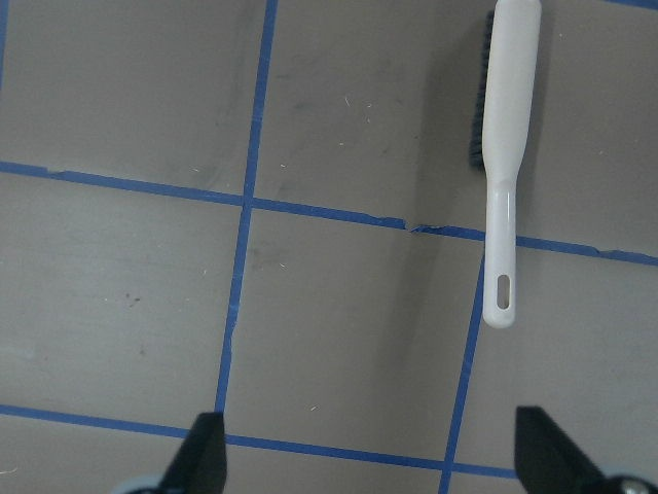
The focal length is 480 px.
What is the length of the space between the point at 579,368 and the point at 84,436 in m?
0.502

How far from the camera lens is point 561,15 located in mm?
443

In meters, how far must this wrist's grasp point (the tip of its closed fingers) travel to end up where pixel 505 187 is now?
0.293

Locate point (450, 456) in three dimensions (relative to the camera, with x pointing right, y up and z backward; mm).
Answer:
(123, -212, -488)

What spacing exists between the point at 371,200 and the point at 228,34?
0.202 meters

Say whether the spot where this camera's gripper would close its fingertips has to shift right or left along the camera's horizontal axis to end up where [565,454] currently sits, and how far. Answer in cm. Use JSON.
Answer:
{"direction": "right", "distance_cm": 4.5}

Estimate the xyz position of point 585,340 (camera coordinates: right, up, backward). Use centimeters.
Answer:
(25.6, -9.2, -47.8)

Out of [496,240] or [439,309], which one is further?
[439,309]

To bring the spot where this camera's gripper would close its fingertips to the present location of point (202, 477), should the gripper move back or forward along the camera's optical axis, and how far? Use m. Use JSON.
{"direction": "back", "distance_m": 0.039}

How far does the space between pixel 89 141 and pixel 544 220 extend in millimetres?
440

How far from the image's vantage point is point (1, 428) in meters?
0.474

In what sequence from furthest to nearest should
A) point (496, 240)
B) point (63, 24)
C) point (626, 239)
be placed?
point (626, 239) > point (63, 24) > point (496, 240)

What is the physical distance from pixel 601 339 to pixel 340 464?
0.292 m

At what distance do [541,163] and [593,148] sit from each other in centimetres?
5.2

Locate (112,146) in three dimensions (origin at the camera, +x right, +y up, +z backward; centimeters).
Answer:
(-20.4, 9.6, -44.7)

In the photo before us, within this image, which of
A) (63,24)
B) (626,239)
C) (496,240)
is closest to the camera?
(496,240)

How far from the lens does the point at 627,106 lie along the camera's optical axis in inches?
17.86

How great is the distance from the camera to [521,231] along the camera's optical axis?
46.5cm

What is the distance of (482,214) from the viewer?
0.462 meters

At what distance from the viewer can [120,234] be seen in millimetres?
456

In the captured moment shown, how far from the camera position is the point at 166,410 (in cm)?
47.5

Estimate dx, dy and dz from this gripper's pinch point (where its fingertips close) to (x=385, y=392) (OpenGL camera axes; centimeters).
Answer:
(4.3, -8.6, -31.8)

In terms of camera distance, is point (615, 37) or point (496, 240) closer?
point (496, 240)

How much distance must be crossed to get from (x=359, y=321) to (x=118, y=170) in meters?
0.271

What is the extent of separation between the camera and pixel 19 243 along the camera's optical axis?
455mm

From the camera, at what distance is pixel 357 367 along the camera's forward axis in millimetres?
475

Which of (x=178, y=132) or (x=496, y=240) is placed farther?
(x=178, y=132)
